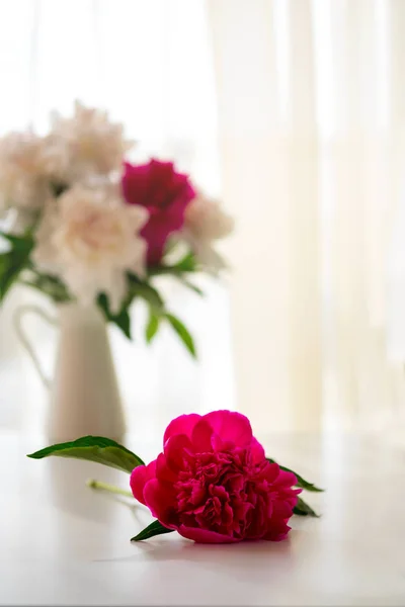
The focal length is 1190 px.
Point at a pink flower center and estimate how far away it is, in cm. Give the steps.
Pixel: (220, 492)
Opposite edges: (175, 492), (267, 492)
Span in the image = 267 − 175 = 92 px
True span ≈ 7.3 cm
Depth = focal length × true span / span in the image = 1190 × 7.3 / 92 = 94.4 cm
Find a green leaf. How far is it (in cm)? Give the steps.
Pixel: (94, 452)
Opposite edges: (27, 455), (141, 459)
Span in the image = √((141 − 27)² + (459 − 455)²) = 114 px
True span ≈ 9.6 cm
Depth = focal length × true span / span in the image = 1190 × 9.6 / 114 = 100.2 cm
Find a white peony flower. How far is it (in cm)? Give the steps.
Pixel: (91, 243)
Opposite edges: (64, 193), (122, 301)
Span in the image = √((122 − 64)² + (301 − 193)²) = 123 px
True span ≈ 14.6 cm
Depth = focal length × true span / span in the image = 1190 × 14.6 / 123 = 141.3 cm
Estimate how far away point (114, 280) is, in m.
1.446
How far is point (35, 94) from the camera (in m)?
2.092
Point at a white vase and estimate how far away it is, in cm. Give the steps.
Pixel: (79, 375)
Opposite edges: (63, 305), (94, 435)
Span in the image = √((94 − 63)² + (435 − 305)²) = 134 px
True span ≈ 16.6 cm
Depth = focal length × true span / span in the image = 1190 × 16.6 / 134 = 147.4 cm
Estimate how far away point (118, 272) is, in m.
1.451
